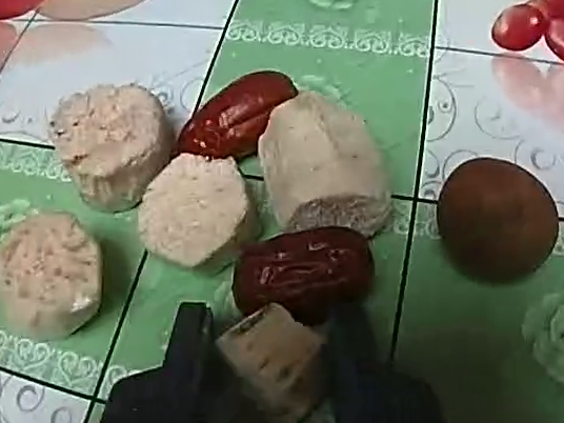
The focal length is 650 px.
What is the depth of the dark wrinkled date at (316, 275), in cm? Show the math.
Real size ≈ 2.7 cm
Edges: (234, 289), (373, 266)
Size in the image = √((373 − 234)² + (289 − 266)²) = 141 px
Distance = focal length × real size / size in the image = 650 × 2.7 / 141 = 12.4 cm
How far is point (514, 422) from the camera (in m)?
0.11
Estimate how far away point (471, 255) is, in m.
0.12
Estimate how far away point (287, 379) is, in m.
0.11
